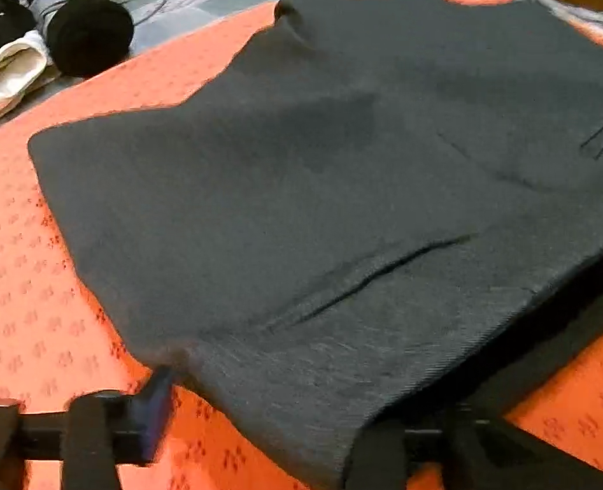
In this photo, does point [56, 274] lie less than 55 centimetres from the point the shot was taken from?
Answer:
Yes.
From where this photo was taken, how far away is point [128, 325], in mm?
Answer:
I'd estimate 204 millimetres.
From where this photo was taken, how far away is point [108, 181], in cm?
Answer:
I'd estimate 26.3 centimetres.
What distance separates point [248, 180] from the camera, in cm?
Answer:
Maybe 24.8 centimetres.
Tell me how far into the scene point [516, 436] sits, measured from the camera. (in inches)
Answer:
The camera is 3.2 inches from point [516, 436].
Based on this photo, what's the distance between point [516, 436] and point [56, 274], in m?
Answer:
0.284 metres
